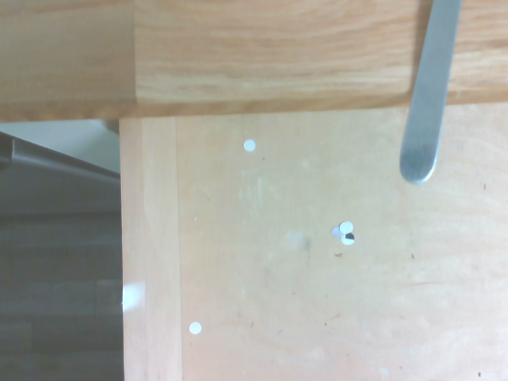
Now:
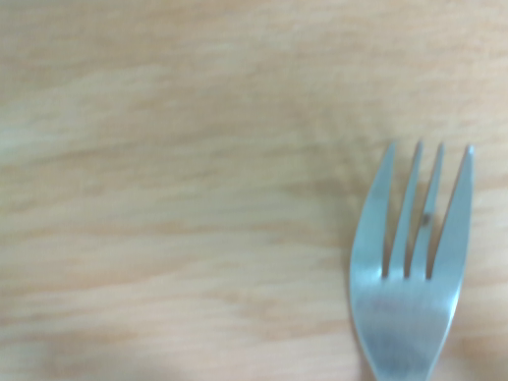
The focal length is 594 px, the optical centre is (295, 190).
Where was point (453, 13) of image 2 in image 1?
out of view
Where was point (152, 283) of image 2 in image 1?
out of view
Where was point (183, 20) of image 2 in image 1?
out of view
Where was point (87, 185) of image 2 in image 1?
out of view
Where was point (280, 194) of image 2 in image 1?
out of view
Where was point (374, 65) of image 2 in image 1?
out of view
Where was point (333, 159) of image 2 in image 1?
out of view
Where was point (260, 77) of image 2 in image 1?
out of view
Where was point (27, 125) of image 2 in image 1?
out of view
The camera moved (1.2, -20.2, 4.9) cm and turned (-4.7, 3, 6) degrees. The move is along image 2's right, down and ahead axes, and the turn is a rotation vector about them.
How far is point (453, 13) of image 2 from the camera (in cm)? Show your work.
Same point in image 1: out of view, so can't triangulate
Depth ≈ 15.7 cm
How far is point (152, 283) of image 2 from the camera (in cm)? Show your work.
Same point in image 1: out of view, so can't triangulate
Depth ≈ 15.5 cm
